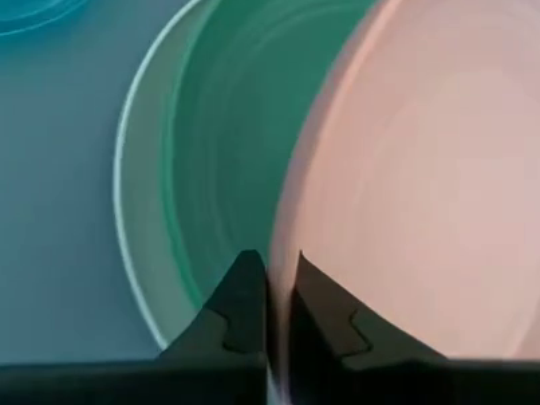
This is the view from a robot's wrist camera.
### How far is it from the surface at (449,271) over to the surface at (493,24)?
~0.077 meters.

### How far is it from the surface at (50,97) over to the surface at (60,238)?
~0.063 meters.

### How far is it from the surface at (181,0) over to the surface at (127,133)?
~0.078 meters.

